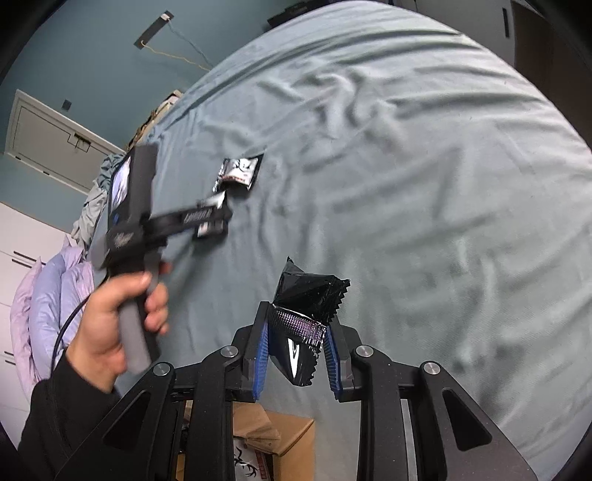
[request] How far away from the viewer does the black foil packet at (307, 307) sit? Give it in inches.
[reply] about 4.4 inches
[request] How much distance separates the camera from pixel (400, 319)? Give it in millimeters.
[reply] about 167 millimeters
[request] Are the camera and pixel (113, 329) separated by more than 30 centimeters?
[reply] no
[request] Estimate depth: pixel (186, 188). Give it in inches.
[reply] about 14.9 inches
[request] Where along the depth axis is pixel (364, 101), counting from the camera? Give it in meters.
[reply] about 0.238 meters
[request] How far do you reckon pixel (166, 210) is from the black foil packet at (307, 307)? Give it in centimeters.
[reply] about 40.4 centimeters
